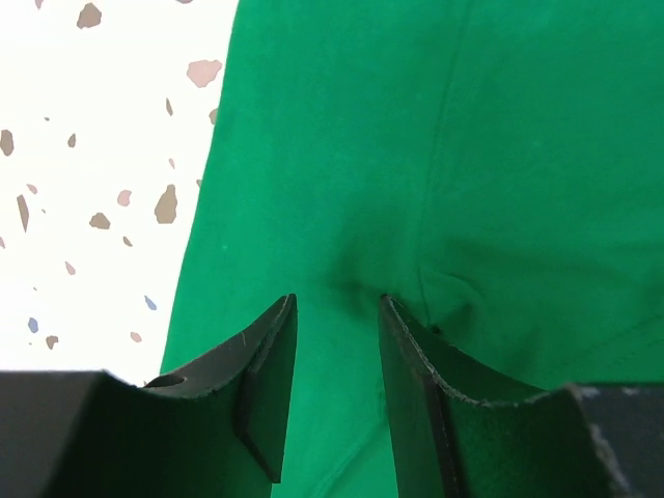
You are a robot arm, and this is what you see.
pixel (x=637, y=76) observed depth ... 10.8 centimetres
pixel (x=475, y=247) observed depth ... 13.3 centimetres
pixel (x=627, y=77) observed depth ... 10.9 centimetres
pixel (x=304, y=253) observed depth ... 17.2 centimetres
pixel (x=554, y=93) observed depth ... 11.5 centimetres
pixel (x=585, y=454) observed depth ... 3.1 centimetres
